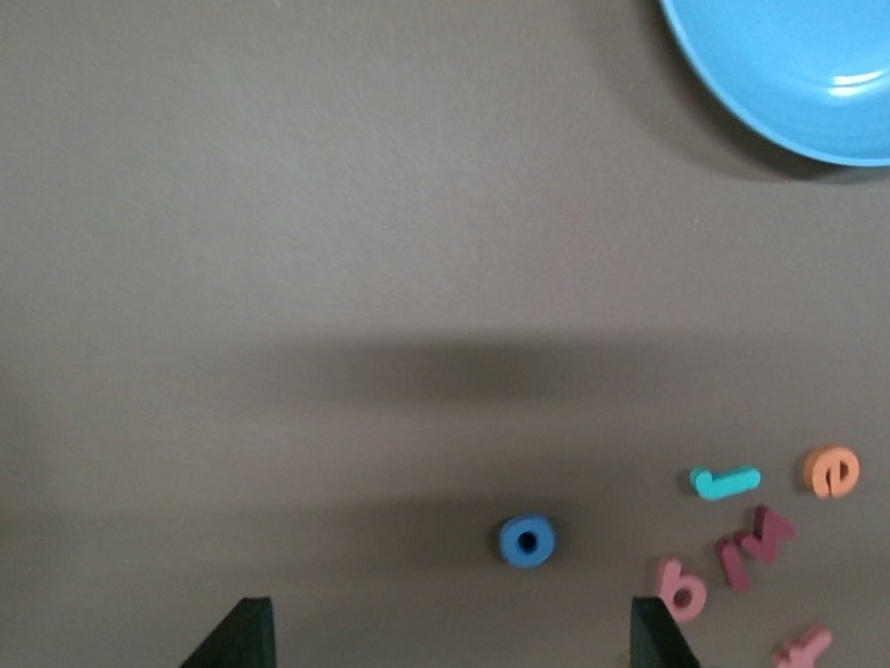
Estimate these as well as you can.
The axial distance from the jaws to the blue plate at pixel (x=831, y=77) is 11.6 centimeters.
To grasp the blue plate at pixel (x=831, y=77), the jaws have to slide right.
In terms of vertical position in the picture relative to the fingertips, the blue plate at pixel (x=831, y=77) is further up.
